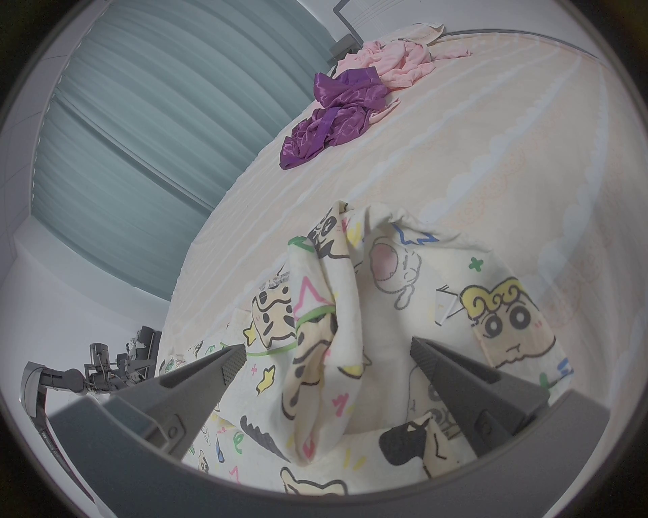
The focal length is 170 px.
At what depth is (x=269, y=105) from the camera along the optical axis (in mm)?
1014

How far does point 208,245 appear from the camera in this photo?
587 mm

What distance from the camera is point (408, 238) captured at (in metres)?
0.095

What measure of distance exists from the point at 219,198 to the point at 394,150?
63.22 inches

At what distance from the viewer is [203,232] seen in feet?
3.062

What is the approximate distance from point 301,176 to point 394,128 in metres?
0.163

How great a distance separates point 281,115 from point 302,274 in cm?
153.3

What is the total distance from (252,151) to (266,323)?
151.2 centimetres

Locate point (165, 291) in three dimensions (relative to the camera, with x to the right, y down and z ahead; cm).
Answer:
(-205.0, 42.5, 176.3)

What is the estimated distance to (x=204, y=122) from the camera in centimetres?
93.3

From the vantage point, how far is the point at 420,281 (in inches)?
3.58

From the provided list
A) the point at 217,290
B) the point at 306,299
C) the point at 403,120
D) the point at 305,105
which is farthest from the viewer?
the point at 305,105

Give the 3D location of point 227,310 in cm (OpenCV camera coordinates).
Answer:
(-14.0, 7.4, 23.0)

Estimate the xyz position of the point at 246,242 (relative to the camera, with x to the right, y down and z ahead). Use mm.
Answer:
(-140, -30, 301)

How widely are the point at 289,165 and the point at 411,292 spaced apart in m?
0.348

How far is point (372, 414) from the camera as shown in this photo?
71mm

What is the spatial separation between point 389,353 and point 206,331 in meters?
0.302

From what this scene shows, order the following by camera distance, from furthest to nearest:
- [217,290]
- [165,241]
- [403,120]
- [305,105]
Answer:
1. [165,241]
2. [305,105]
3. [217,290]
4. [403,120]

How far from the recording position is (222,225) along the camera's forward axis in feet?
1.830

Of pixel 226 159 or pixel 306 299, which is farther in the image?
pixel 226 159

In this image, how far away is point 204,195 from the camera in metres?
1.288

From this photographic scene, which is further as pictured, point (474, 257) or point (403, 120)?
point (403, 120)

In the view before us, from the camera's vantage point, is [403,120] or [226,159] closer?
[403,120]
